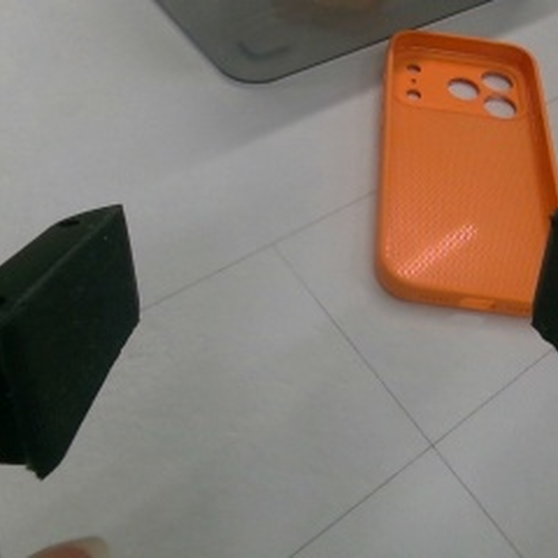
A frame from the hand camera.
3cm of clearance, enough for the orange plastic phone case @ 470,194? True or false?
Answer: False.
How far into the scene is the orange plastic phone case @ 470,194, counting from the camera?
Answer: Somewhere near 8.5in.
